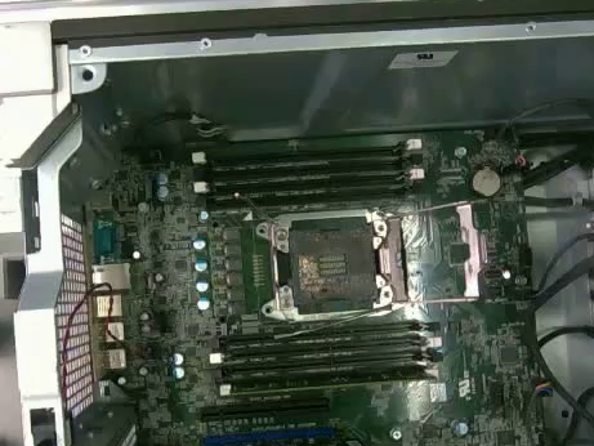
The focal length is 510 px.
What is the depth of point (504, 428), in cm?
35.9
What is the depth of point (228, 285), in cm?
35.5
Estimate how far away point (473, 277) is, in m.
0.355
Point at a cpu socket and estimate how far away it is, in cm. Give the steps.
Position in the image: (336, 259)
Edge pixels: (272, 268), (402, 260)
Size in pixels = sqrt((402 - 272)^2 + (268 - 260)^2) = 130 px
True size: about 8.9 cm
Distance from the camera = focal length * true size / size in pixels = 510 * 8.9 / 130 = 34.9 cm
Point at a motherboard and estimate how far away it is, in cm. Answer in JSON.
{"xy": [311, 302], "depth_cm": 35.6}
